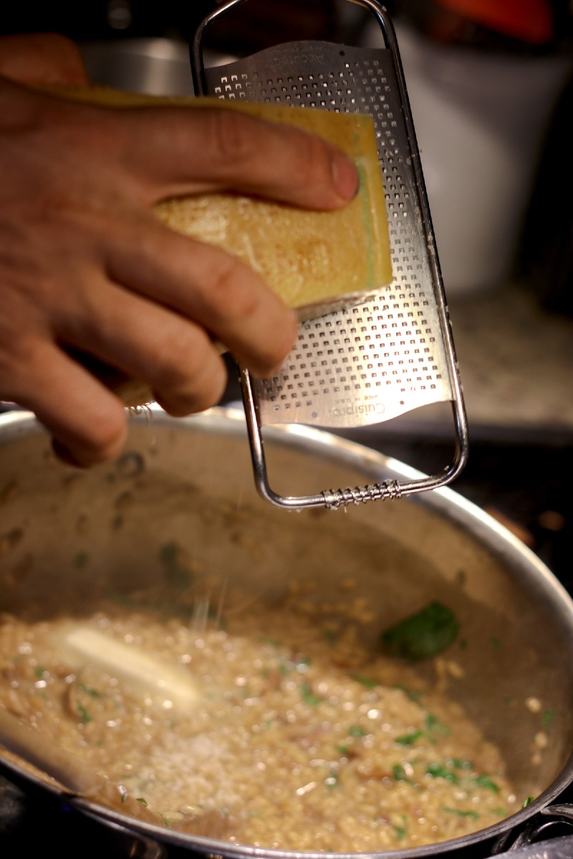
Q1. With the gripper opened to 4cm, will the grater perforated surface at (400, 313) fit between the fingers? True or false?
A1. False.

